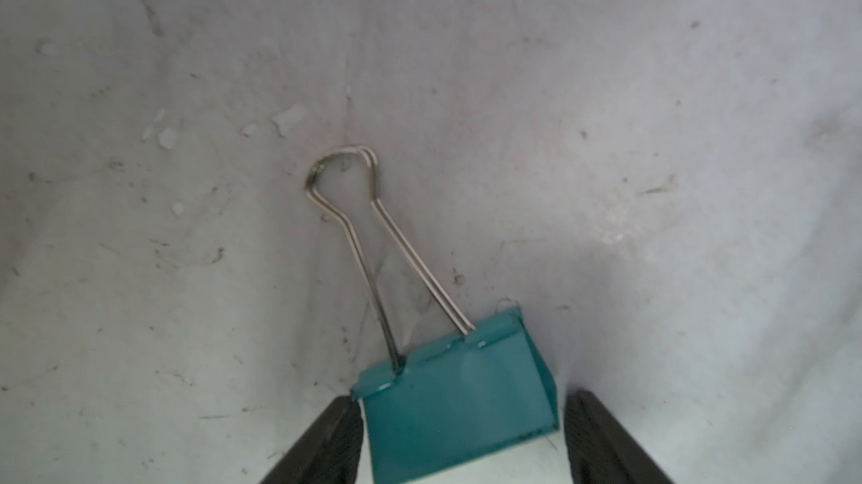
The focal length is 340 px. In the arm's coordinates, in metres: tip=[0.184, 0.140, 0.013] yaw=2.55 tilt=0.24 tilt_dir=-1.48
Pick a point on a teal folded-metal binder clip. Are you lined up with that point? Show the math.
Teal folded-metal binder clip: at (453, 426)
Where the gripper would land: (461, 412)
Gap right in the picture ~ -0.001 m
Gap up in the picture ~ 0.005 m (measured parallel to the ground, though from here the point appears below the landing spot)
Picture right, in the arm's axes = (cos(yaw), sin(yaw)) = (cos(2.55), sin(2.55)) = (-0.830, 0.558)
Picture up, in the arm's axes = (-sin(yaw), cos(yaw)) = (-0.558, -0.830)
Move = gap right * picture right + gap up * picture up = -0.001 * (-0.830, 0.558) + 0.005 * (-0.558, -0.830) = (-0.002, -0.005) m
New position = tip + move = (0.184, 0.140) + (-0.002, -0.005) = (0.182, 0.135) m
Length of the move = sqrt((-0.002)**2 + (-0.005)**2) = 0.005 m
Lined up (within 0.02 m)? 0.005 < 0.02, so yes
